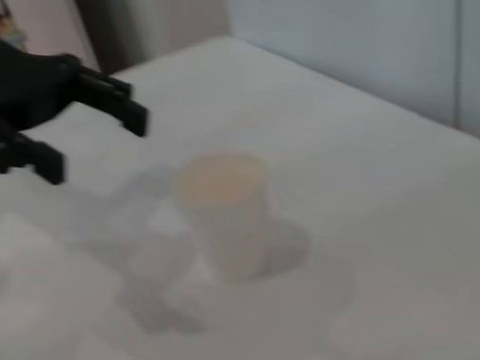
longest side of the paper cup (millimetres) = 98
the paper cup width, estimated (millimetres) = 61
